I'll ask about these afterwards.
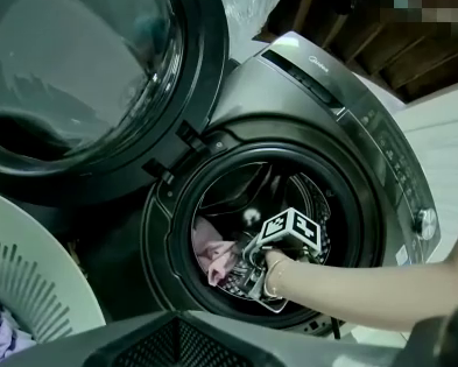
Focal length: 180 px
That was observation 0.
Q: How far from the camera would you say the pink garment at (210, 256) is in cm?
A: Roughly 40.0 cm.
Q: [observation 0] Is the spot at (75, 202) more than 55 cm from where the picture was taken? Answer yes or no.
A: No.
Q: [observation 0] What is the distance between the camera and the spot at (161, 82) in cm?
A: Roughly 15.1 cm.
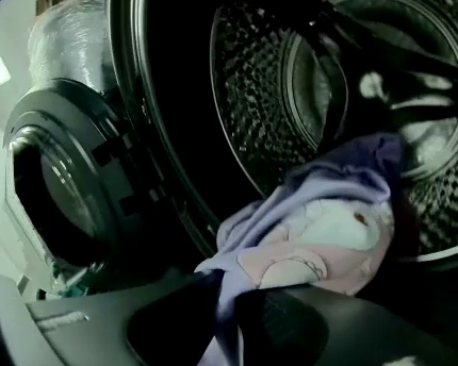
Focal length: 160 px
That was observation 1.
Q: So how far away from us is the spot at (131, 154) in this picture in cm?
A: Roughly 19.5 cm.
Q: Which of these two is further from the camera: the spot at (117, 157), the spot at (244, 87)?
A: The spot at (244, 87).
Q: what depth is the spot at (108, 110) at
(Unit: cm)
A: Roughly 18.6 cm.
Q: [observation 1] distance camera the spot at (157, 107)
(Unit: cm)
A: Roughly 15.9 cm.
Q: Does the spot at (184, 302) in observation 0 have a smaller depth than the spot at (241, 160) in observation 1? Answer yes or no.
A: No.
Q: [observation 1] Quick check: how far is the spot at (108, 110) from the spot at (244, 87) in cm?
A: Roughly 29.6 cm.
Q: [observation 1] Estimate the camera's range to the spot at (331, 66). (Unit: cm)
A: Roughly 32.1 cm.
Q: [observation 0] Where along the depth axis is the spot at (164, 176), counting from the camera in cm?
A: Roughly 30.7 cm.
